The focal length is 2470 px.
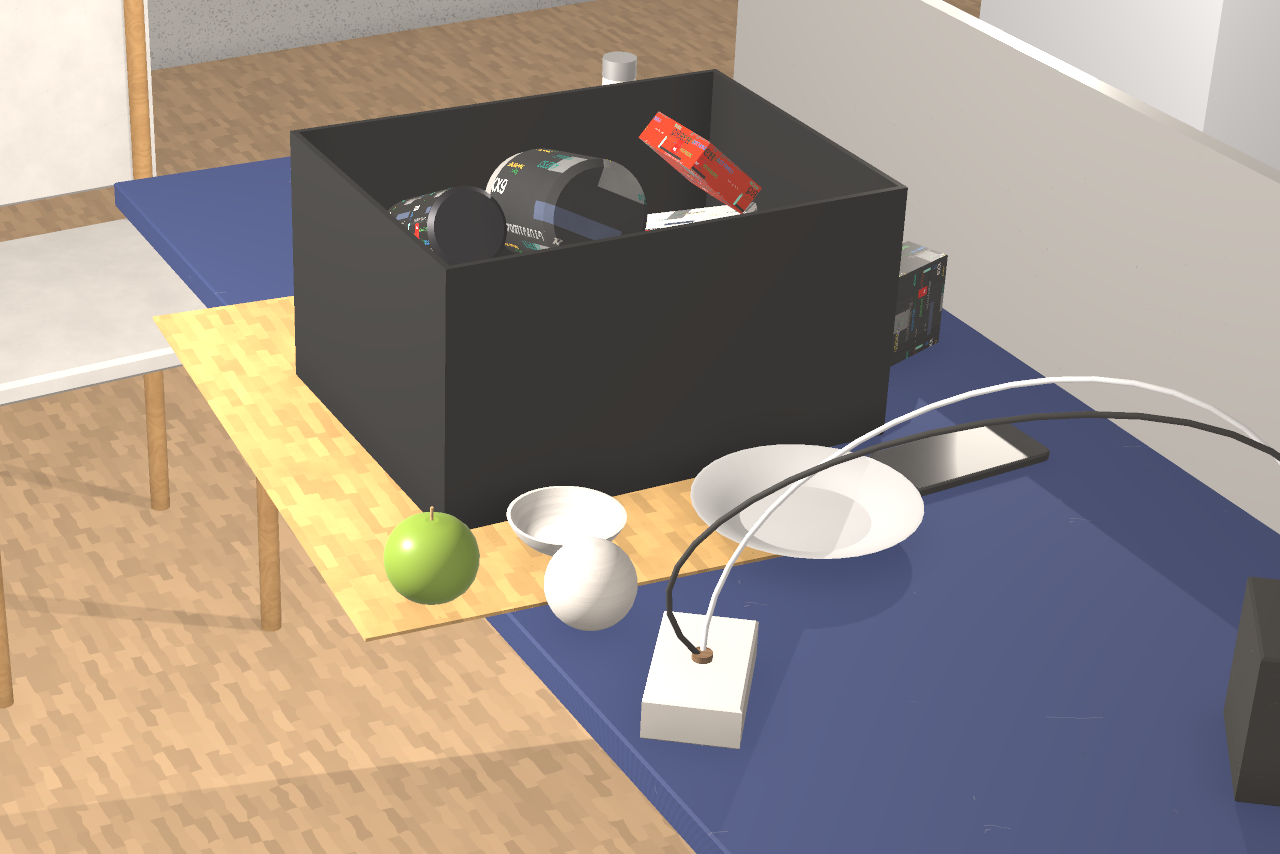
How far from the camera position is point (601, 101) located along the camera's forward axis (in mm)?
2124

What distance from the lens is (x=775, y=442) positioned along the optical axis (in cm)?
199.1

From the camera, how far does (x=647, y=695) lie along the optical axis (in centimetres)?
163.5

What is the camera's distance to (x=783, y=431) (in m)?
1.990

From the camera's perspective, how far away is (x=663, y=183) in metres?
2.193

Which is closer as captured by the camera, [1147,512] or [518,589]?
[518,589]

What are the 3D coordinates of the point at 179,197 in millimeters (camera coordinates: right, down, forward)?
(-455, -227, 2438)

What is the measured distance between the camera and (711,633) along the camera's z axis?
1.706 metres

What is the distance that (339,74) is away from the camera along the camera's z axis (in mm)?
5351

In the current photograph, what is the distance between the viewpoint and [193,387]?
400.2 cm

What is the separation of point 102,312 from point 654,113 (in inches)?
48.79

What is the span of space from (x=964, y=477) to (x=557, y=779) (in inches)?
48.75

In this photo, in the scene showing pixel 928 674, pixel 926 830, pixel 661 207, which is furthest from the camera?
pixel 661 207

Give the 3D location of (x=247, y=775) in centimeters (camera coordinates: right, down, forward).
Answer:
(-48.8, 43.4, 306.9)

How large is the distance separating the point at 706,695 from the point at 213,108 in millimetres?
3716

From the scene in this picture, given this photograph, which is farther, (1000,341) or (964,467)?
(1000,341)

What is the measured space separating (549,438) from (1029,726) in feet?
1.426

